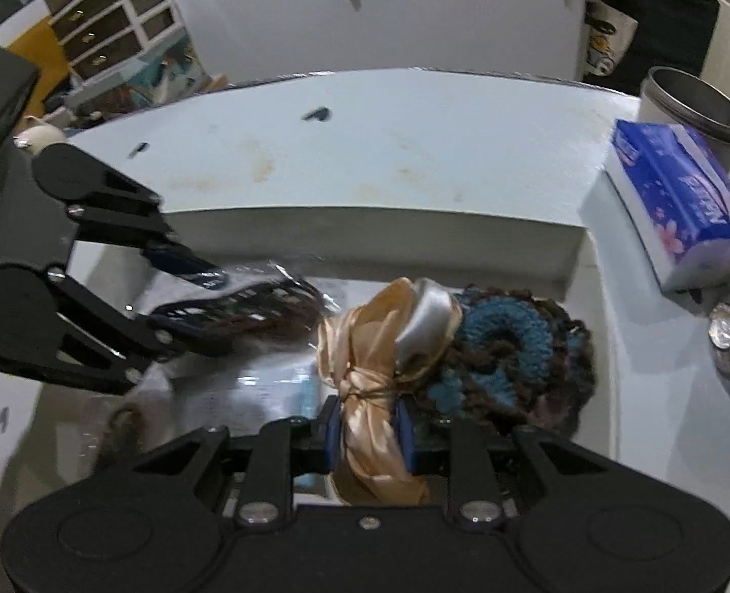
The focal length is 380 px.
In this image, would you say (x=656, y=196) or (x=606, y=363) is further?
(x=656, y=196)

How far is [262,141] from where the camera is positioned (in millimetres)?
346

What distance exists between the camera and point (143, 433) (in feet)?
0.664

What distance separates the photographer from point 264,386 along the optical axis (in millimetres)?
209

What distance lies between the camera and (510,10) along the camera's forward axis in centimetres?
69.4

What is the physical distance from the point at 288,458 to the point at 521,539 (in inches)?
1.94

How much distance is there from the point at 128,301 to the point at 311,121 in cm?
23.9

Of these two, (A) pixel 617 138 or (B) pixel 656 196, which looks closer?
(B) pixel 656 196

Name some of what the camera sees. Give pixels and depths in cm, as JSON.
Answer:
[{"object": "satin bow", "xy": [380, 349], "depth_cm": 13.3}]

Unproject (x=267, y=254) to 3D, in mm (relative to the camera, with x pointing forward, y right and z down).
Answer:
(252, -67, -29)

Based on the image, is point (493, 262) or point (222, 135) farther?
point (222, 135)

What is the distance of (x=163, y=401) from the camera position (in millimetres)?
212

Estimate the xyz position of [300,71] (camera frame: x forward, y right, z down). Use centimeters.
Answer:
(101.0, -20.2, -69.8)

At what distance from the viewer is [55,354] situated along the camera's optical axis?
11.5 cm

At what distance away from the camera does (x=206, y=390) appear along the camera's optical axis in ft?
0.695

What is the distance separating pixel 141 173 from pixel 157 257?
265mm

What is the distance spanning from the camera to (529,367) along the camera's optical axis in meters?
0.135

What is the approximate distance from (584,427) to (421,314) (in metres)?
0.098
